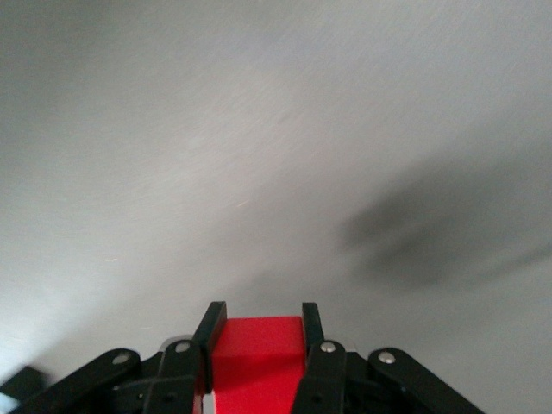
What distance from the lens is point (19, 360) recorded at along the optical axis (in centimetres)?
39.0

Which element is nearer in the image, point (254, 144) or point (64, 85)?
point (254, 144)

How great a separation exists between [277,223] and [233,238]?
3.6cm

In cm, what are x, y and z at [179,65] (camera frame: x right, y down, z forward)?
(-6.0, -8.7, 20.1)

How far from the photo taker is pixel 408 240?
0.633ft

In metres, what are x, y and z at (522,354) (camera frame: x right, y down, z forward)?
(0.143, 0.086, 0.194)

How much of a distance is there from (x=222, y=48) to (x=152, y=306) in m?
0.213

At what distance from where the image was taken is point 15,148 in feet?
0.891

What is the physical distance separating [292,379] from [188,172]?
0.150m

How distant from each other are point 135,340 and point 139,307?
41mm

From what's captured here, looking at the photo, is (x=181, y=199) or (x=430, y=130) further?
(x=181, y=199)

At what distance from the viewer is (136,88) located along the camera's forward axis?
0.216m

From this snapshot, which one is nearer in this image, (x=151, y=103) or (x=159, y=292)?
(x=151, y=103)

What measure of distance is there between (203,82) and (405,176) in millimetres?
129

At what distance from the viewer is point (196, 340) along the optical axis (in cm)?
12.5

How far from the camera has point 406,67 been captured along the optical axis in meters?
0.164

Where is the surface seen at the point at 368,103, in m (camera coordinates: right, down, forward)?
(0.048, -0.055, 0.175)

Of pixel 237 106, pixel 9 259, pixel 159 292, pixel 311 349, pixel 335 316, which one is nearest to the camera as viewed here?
pixel 311 349

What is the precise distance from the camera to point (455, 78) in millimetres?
159

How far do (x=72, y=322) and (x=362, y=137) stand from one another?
32.9 cm

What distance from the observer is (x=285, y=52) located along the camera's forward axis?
7.07 inches

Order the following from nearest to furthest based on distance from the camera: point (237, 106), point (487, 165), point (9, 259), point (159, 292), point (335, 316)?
point (487, 165), point (237, 106), point (335, 316), point (159, 292), point (9, 259)

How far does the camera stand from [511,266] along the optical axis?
0.180 m
